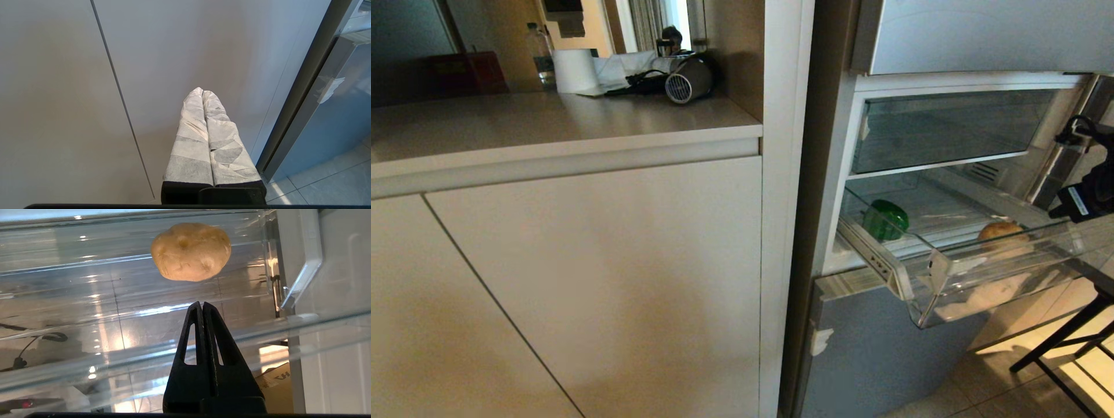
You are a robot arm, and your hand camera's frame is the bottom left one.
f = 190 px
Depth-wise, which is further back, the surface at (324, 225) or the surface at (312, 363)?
The surface at (312, 363).
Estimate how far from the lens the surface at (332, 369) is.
Looks like 28.8 cm.
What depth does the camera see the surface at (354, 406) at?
About 27.2 cm from the camera.
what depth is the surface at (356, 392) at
Looks like 26.6 cm.
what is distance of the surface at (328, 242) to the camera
It's roughly 24.3 cm from the lens.
